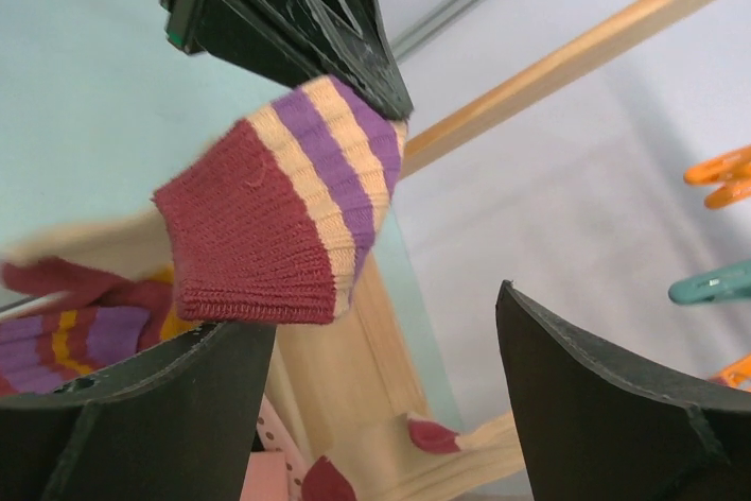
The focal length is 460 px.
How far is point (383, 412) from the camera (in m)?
0.59
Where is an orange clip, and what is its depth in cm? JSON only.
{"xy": [728, 171], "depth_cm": 35.6}
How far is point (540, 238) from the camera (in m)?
0.71
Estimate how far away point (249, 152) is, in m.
0.14
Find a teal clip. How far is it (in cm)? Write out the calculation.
Location: (731, 283)
Edge pixels: (726, 266), (735, 300)
Size in pixels = sqrt((735 - 726)**2 + (300 - 266)**2) = 35 px
Real size ~ 2.2 cm
Depth = focal length * real size / size in pixels = 460 * 2.2 / 35 = 28.9 cm
